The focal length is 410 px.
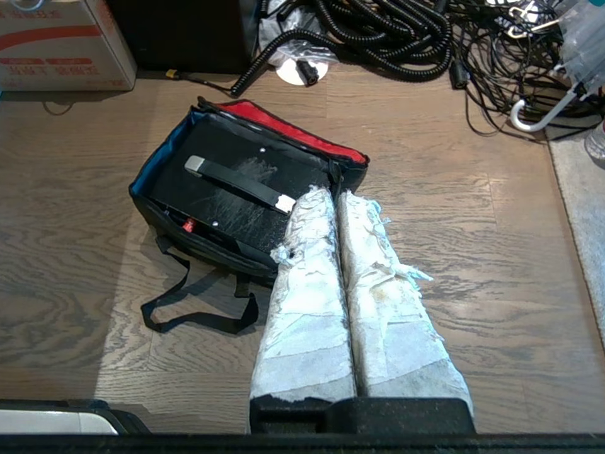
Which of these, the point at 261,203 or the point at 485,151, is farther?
the point at 485,151

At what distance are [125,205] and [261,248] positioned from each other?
1.093ft

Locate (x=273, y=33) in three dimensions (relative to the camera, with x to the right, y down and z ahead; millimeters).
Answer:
(-63, -418, 864)

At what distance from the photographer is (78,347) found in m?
0.648

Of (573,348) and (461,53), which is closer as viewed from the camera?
(573,348)

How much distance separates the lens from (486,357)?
2.105ft

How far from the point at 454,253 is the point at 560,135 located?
34.5 cm

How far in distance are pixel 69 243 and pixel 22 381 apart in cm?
23.5

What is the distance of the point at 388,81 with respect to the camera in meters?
0.863

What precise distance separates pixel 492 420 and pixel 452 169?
17.20 inches

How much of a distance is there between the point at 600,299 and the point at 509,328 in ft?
0.576

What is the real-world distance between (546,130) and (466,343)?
465 mm

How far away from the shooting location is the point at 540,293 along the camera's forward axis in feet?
2.237

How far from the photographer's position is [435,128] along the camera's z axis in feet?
2.668

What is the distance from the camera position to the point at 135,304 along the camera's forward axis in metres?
0.676

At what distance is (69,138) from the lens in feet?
2.650

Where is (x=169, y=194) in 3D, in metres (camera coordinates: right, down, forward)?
(-0.200, -0.049, 0.599)

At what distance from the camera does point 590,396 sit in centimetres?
62.2

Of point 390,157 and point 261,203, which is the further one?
point 390,157

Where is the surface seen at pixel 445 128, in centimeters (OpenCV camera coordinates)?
(28.8, -19.9, 81.3)

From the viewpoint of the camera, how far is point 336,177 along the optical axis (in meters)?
0.612
